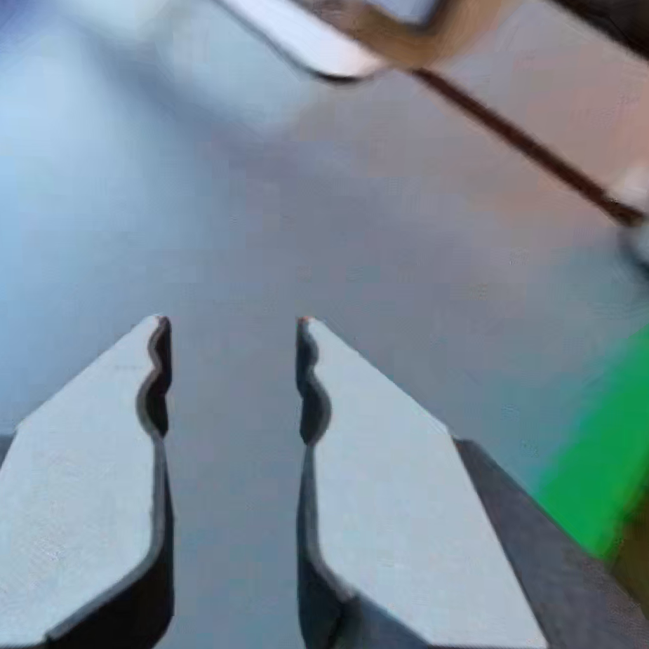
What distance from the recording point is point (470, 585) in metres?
0.071

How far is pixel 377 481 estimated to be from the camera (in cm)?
8.6

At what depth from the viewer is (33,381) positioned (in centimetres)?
24.7

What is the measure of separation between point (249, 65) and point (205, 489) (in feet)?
0.951

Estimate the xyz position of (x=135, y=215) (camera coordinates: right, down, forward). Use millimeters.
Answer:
(-109, -59, 310)

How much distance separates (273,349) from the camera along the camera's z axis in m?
0.292

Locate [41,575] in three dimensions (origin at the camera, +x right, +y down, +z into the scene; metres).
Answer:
(-0.036, 0.032, 0.063)

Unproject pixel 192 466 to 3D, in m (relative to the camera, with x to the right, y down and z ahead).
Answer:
(-0.063, 0.067, 0.249)

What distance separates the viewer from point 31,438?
8.5 centimetres

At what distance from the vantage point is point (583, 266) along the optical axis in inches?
15.03

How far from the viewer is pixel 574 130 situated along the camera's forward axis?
44.9 centimetres

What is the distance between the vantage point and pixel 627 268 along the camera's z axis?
1.284ft

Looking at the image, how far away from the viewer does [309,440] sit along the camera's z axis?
0.124 meters
